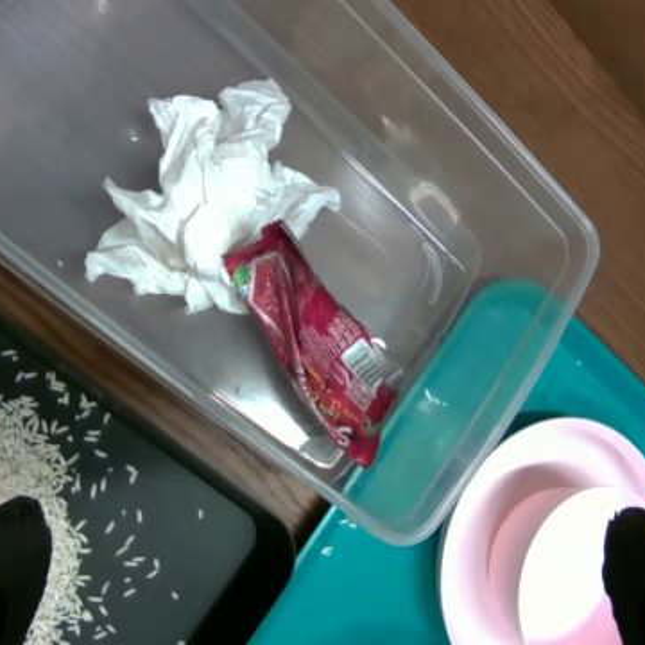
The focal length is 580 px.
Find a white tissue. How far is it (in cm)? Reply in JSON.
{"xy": [226, 194], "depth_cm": 27.6}
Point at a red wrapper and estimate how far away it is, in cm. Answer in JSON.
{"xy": [321, 341], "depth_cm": 31.0}
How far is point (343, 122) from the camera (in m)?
0.35
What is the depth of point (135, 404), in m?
0.31
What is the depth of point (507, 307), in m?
0.38
